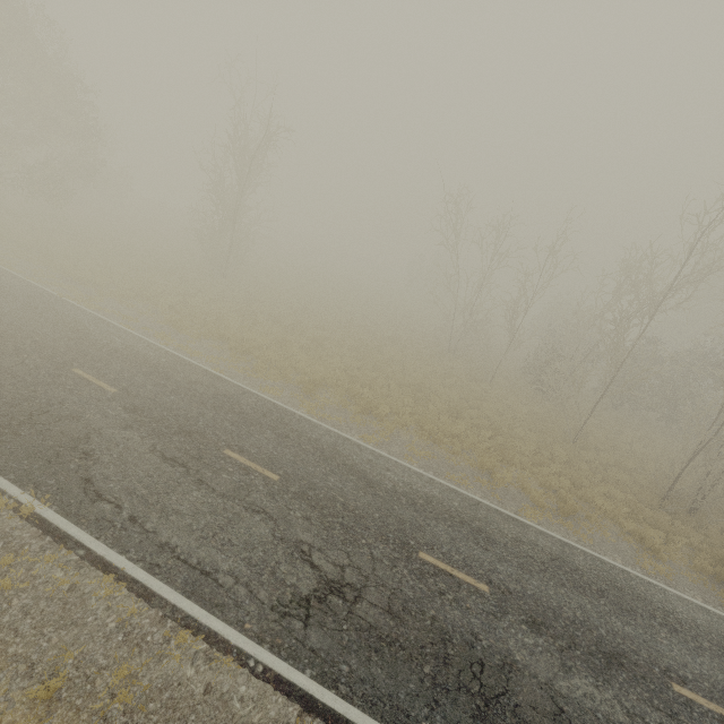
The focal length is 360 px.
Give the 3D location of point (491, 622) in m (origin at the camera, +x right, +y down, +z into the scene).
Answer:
(2.81, 5.66, 7.85)

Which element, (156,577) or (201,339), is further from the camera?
(201,339)

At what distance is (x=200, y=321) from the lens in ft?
60.6

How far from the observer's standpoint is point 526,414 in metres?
21.5

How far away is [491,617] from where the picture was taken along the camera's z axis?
7.97 metres

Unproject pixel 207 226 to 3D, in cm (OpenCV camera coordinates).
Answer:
(-1133, -992, 2656)

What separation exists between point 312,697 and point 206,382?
10.0m

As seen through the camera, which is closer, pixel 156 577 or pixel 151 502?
pixel 156 577

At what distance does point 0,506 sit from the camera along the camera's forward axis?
7.07m

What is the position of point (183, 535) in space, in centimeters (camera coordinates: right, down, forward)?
(-372, 362, 755)

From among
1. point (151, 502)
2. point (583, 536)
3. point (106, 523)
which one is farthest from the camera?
point (583, 536)

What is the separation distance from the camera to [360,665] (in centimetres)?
638

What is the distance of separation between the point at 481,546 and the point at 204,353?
12.9m

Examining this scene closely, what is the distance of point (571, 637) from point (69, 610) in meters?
10.00

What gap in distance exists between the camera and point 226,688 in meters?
5.67

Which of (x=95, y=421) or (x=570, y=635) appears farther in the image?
(x=95, y=421)

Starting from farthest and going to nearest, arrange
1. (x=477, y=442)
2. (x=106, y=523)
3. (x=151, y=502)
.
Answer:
(x=477, y=442)
(x=151, y=502)
(x=106, y=523)

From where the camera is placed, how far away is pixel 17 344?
38.3ft

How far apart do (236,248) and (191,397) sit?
627 inches

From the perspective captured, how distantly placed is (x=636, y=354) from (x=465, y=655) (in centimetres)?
2689

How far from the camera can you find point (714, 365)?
74.9ft

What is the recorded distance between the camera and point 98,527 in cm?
720
